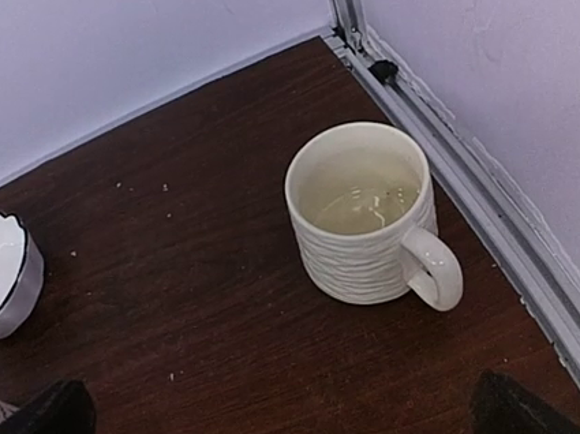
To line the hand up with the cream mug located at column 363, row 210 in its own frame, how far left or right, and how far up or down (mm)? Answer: 63 mm right, 82 mm down.
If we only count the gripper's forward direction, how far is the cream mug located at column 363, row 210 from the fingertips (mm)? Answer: 235 mm.
